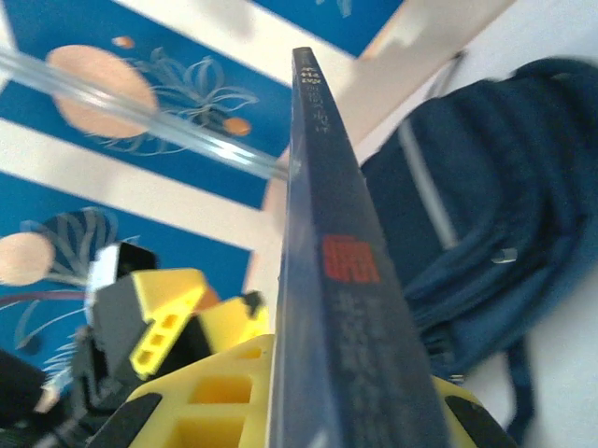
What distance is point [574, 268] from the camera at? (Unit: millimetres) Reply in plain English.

The depth at point [574, 268] is 286 mm.

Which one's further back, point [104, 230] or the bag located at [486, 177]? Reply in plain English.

Of point [104, 230] and the bag located at [486, 177], the one sitting further away is point [104, 230].

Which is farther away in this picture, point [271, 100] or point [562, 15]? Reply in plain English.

Looking at point [271, 100] and point [562, 15], the one further back is point [271, 100].

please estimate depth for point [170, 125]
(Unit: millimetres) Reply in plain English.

From the lens, point [170, 125] is about 879 mm away.

